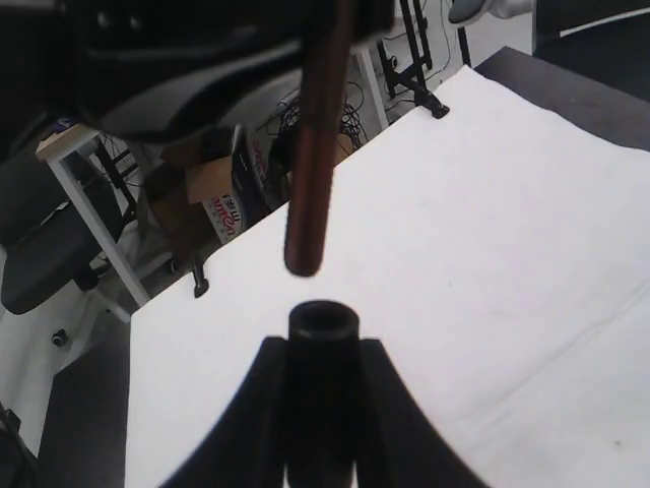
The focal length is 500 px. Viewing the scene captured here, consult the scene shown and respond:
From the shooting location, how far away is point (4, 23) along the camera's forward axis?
111 millimetres

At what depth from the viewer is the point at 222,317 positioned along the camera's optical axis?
526 millimetres

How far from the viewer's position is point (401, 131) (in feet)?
2.049

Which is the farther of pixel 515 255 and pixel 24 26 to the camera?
pixel 515 255

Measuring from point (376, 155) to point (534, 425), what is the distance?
36.8 centimetres

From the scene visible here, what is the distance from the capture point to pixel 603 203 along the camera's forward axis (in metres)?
0.418

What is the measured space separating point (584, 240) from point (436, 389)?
6.59 inches

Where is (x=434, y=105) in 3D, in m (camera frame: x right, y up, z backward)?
(0.124, 0.141, -0.619)

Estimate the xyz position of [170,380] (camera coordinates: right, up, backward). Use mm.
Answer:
(-159, -156, -495)

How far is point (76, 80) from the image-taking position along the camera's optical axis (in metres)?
0.117

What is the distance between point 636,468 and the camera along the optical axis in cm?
27.8

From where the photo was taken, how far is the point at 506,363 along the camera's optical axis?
0.355 metres

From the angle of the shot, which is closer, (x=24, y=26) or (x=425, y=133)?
(x=24, y=26)

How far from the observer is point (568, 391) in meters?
0.324

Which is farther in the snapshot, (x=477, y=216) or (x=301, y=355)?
(x=477, y=216)

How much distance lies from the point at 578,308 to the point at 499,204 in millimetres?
132

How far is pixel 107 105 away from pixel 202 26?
3.2cm

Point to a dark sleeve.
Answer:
(324, 326)
